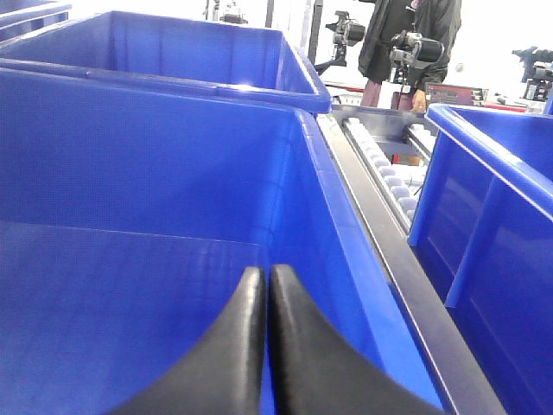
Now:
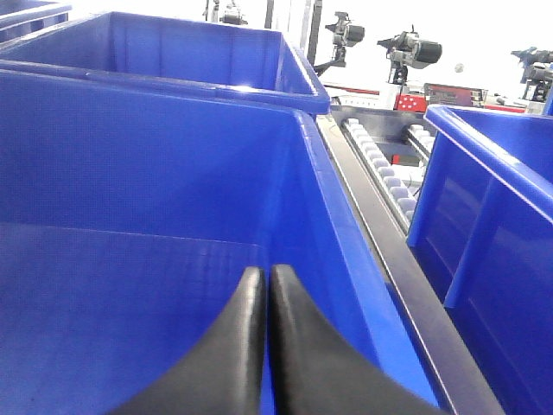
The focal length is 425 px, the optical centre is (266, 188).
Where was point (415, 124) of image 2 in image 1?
[415, 123]
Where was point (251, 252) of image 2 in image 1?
[251, 251]
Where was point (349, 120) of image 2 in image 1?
[350, 119]
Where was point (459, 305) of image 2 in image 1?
[460, 305]
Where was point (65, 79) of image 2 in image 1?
[65, 77]
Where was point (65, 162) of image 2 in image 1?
[65, 161]
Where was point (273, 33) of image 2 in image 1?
[274, 32]
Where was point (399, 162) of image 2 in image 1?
[400, 162]
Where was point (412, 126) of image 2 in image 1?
[413, 125]
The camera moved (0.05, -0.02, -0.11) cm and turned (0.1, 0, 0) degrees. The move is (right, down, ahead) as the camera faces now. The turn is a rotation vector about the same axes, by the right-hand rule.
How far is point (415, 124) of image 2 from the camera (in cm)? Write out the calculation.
In image 1: (415, 123)
Lens distortion: small
Corrected for the turn = (415, 123) rotated by (-0.1, 0, 0) degrees = (415, 124)
Shift in x = 415 - 415 = 0 px, too small to triangulate
Depth ≈ 100.1 cm
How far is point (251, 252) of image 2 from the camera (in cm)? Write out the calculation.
In image 1: (251, 251)
Lens distortion: small
Corrected for the turn = (251, 251) rotated by (-0.1, 0, 0) degrees = (251, 252)
Shift in x = 251 - 251 = 0 px, too small to triangulate
Depth ≈ 45.3 cm
